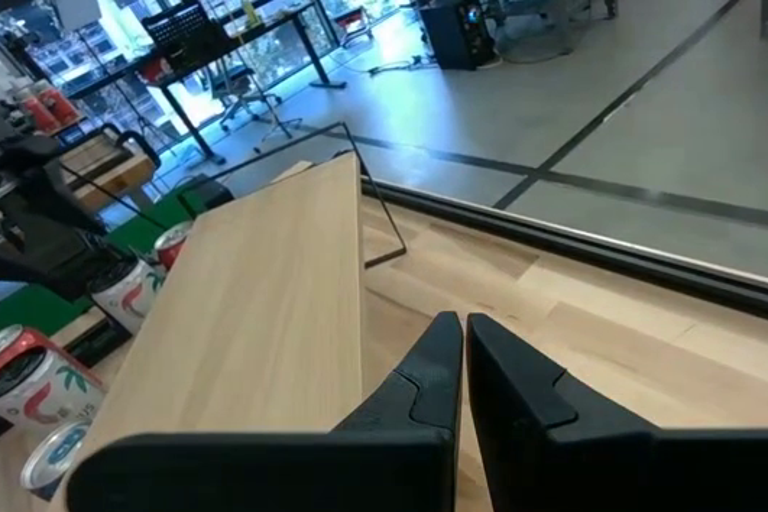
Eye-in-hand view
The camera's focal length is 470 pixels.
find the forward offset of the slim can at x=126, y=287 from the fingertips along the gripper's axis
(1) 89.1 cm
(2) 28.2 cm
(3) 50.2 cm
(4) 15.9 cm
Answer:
(2) 28.2 cm
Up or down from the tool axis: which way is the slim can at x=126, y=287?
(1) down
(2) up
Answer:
(1) down
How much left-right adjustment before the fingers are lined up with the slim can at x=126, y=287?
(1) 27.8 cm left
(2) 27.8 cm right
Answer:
(1) 27.8 cm left
